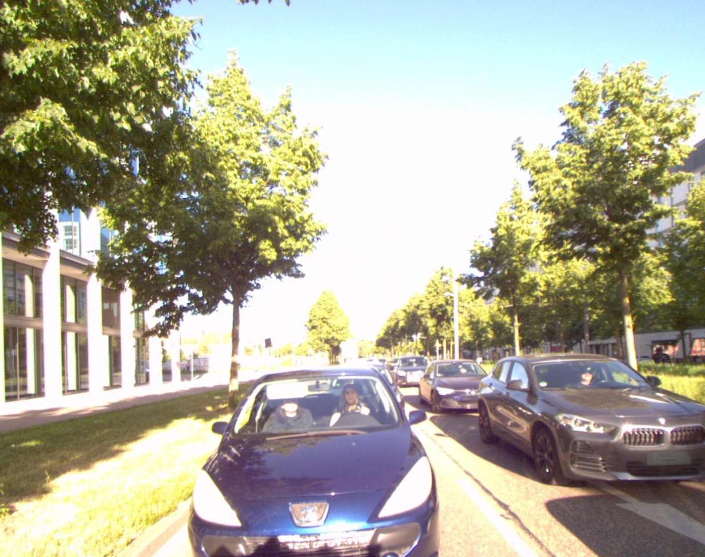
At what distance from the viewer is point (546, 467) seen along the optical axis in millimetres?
4966

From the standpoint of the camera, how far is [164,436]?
9645 millimetres

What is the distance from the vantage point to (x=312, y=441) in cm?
433

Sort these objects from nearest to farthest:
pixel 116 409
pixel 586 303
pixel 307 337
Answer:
pixel 116 409 → pixel 586 303 → pixel 307 337

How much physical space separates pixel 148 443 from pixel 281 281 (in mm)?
9294

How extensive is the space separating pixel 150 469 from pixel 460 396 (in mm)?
7414

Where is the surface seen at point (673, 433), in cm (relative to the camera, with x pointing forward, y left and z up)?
(436, -319, -153)

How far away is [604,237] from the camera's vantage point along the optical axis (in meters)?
14.3

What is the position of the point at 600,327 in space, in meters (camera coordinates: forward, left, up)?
(61.67, -33.29, -6.78)

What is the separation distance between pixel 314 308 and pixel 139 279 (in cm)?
3995

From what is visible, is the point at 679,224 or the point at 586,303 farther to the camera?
the point at 586,303

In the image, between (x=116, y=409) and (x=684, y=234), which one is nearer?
(x=116, y=409)

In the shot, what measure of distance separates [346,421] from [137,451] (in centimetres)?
546

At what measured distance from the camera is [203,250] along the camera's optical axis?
1227cm

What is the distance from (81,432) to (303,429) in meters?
8.23

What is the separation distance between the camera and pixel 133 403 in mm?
18877

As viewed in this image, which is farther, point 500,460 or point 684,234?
point 684,234

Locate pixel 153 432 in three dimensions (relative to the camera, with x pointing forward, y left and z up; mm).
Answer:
(10331, 4675, -3611)

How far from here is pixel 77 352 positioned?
29.4 metres

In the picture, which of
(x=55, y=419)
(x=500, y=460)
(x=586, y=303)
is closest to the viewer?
(x=500, y=460)

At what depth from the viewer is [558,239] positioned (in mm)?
15867

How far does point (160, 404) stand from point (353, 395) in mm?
16747

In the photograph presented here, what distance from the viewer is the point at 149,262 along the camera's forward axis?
14216 millimetres
